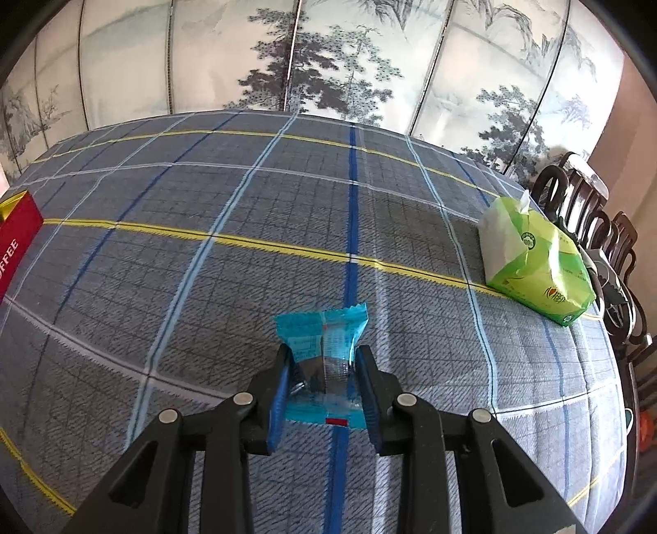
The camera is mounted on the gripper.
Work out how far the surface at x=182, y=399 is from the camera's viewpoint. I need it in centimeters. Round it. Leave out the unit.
10
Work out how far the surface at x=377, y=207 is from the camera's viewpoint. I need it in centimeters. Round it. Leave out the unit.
23
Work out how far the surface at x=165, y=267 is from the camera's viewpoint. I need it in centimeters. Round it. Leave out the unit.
15
